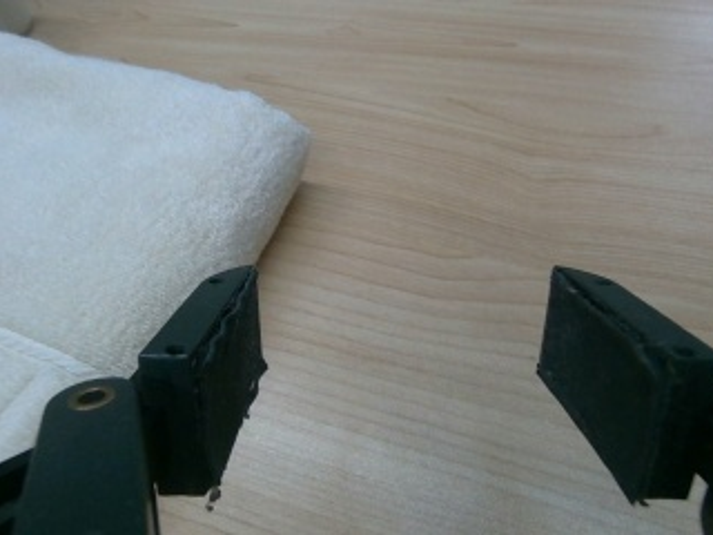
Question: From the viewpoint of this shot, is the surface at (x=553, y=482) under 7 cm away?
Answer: no

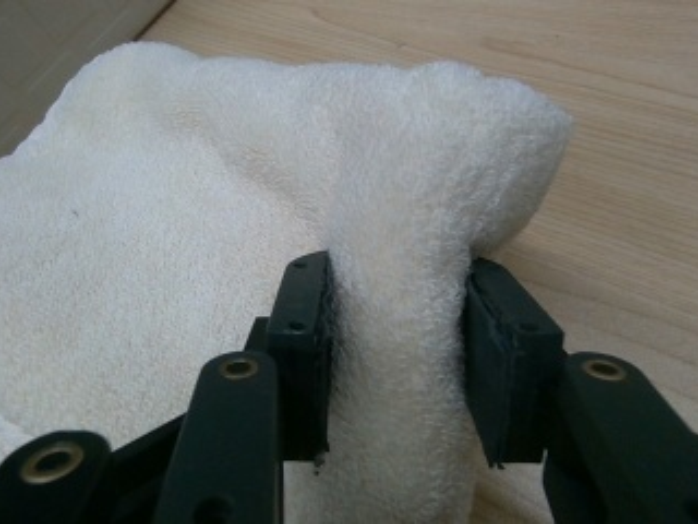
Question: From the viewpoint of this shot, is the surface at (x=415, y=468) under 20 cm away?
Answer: yes

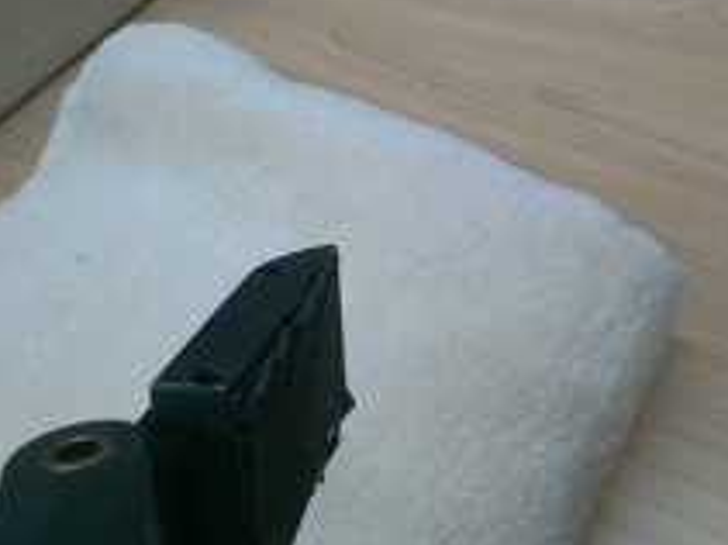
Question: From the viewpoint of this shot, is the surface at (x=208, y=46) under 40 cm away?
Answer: yes

